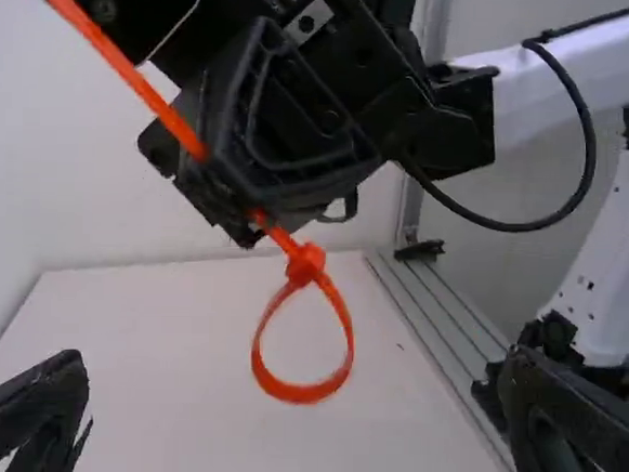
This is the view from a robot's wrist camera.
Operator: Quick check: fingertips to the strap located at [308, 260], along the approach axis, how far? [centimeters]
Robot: Approximately 1.5 centimeters.
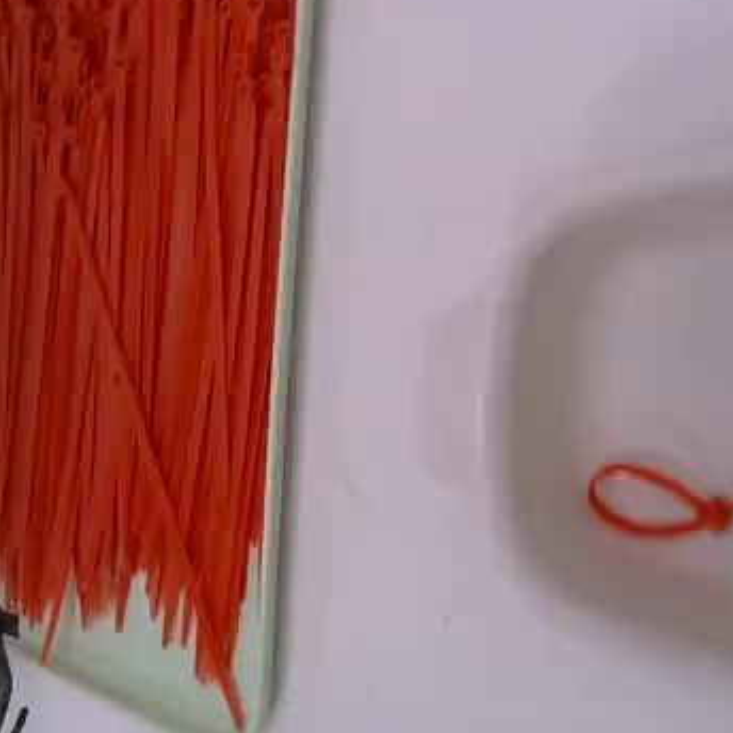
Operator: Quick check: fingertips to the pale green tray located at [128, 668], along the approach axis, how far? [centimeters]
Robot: Approximately 22.6 centimeters.
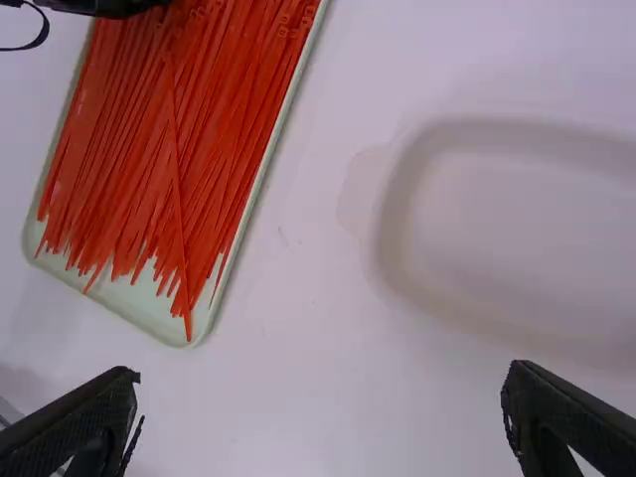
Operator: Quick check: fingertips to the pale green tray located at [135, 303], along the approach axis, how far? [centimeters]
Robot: Approximately 23.8 centimeters.
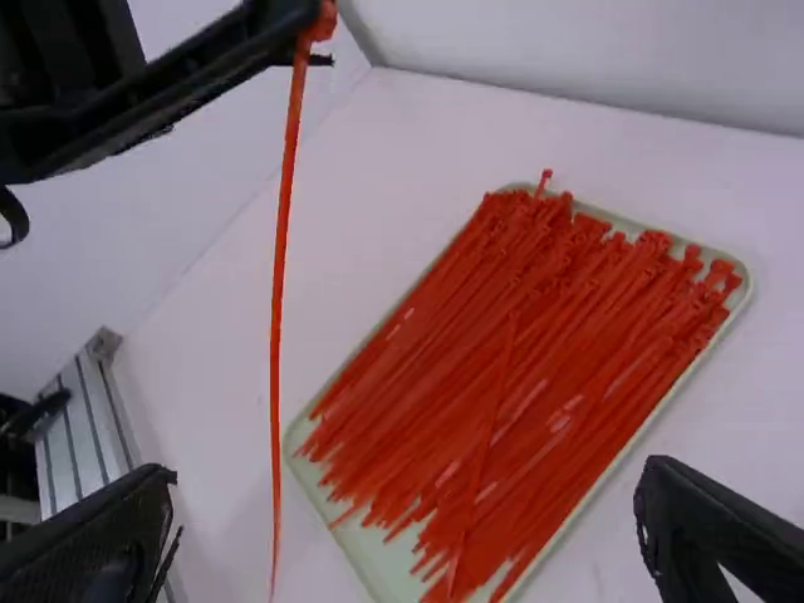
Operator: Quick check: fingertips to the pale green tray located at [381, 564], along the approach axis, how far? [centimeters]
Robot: Approximately 19.1 centimeters.
